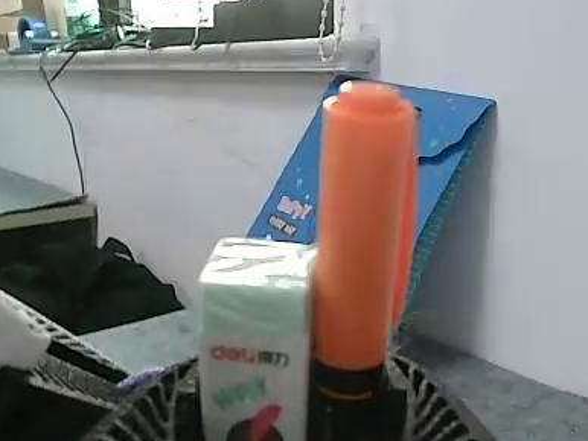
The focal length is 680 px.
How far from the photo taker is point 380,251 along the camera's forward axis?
4.17 inches

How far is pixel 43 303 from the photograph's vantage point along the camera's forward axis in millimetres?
1037

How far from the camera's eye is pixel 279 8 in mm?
838

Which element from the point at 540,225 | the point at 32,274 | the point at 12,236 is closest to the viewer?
the point at 540,225

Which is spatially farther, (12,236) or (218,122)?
(12,236)

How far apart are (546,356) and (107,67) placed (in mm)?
900

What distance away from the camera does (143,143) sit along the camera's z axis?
3.619 feet

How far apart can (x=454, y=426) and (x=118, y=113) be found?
44.41 inches

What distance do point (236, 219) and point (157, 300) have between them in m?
0.218

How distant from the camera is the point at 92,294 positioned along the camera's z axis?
3.452 feet

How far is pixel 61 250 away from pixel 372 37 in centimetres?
69.5

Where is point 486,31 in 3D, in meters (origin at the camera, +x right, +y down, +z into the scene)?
(0.154, -0.151, 0.546)

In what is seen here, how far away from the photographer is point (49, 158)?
1482mm

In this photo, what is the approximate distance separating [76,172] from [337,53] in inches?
32.99

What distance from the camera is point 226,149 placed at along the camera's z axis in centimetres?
90.2

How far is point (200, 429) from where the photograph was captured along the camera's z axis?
118 mm

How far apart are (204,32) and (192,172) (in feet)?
0.630

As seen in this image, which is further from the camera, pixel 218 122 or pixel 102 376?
pixel 218 122

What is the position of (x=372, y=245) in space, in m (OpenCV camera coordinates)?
(0.012, 0.004, 0.106)

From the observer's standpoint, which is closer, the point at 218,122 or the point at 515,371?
the point at 515,371

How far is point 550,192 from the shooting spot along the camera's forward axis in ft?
1.674

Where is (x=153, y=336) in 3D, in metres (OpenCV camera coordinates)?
(-0.132, 0.110, 0.650)

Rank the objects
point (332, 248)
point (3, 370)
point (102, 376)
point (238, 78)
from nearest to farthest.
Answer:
point (332, 248) → point (3, 370) → point (102, 376) → point (238, 78)
